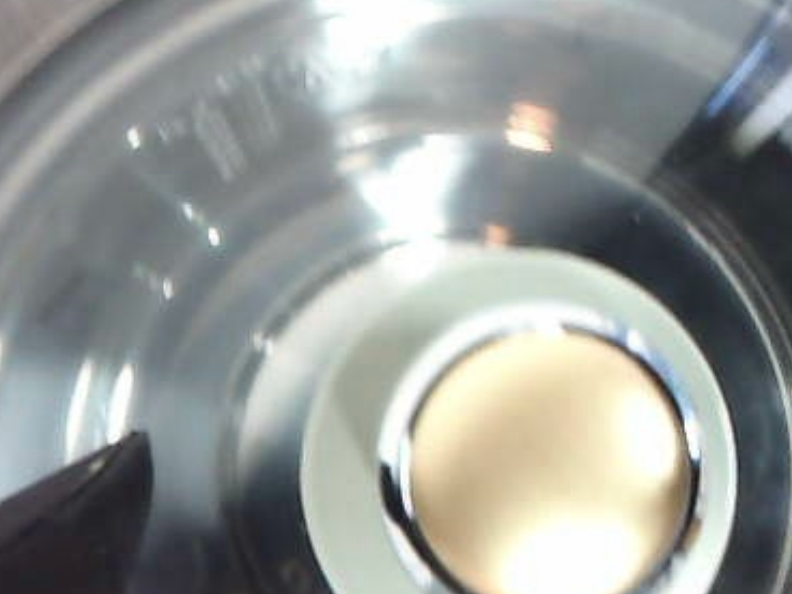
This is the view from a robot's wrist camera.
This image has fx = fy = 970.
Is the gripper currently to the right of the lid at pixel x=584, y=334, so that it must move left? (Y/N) N
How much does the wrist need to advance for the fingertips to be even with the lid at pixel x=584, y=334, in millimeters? roughly 15 mm
